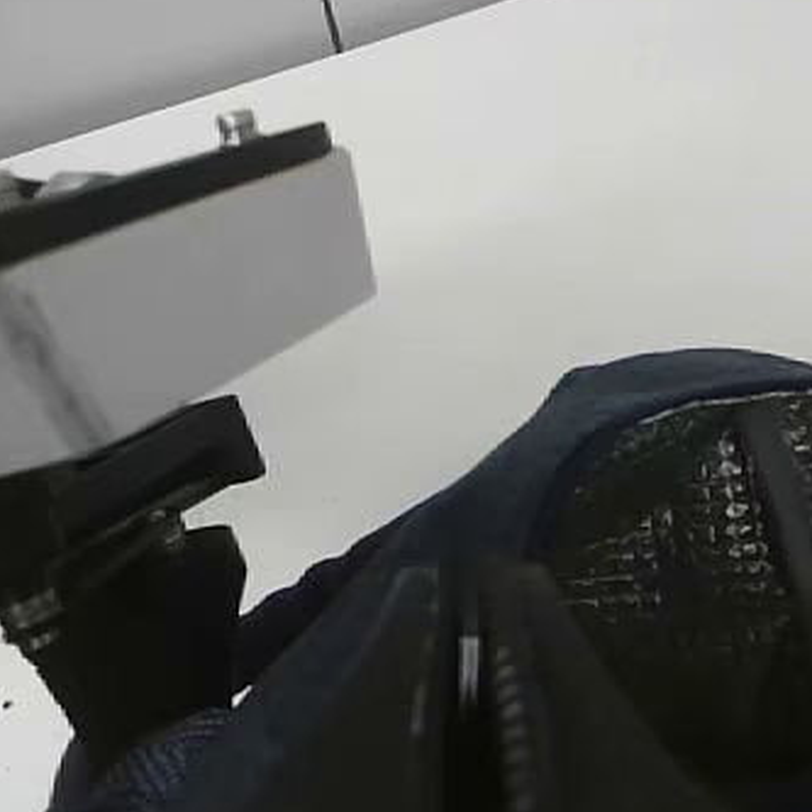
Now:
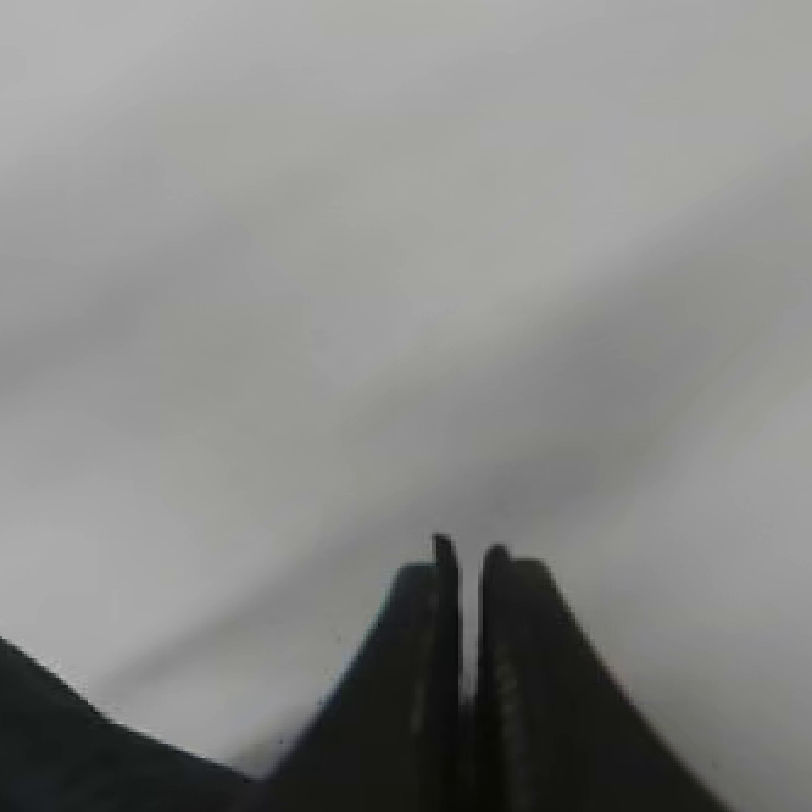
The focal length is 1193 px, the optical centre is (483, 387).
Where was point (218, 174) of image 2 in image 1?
[668, 325]
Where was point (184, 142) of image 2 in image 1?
[632, 291]
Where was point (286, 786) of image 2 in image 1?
on the gripper
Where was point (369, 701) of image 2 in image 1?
on the gripper
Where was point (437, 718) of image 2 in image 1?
on the gripper
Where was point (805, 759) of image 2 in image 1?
out of view
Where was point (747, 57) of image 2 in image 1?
out of view
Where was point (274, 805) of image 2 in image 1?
on the gripper
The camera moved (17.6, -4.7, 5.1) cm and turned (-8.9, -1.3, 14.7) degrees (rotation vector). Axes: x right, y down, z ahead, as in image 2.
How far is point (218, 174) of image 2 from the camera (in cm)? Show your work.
Same point in image 1: (668, 325)
Lens distortion: small
Corrected for the turn = (668, 325) rotated by (8.9, 1.3, -14.7) degrees = (654, 87)
Disparity in x = 654 - 218 = 436 px
Pixels from centre = 654 - 483 = 171 px
Depth = (focal length × move right - pixels from centre × move ahead) / disparity = (1193 × 17.6 - 171 × 5.1) / 436 = (20996.8 - 872.1) / 436 = 20124.7 / 436 = 46.2 cm
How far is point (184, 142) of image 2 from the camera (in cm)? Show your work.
Same point in image 1: (632, 291)
Lens distortion: small
Corrected for the turn = (632, 291) rotated by (8.9, 1.3, -14.7) degrees = (609, 62)
Disparity in x = 609 - 184 = 425 px
Pixels from centre = 609 - 483 = 126 px
Depth = (focal length × move right - pixels from centre × move ahead) / disparity = (1193 × 17.6 - 126 × 5.1) / 425 = (20996.8 - 642.6) / 425 = 20354.2 / 425 = 47.9 cm
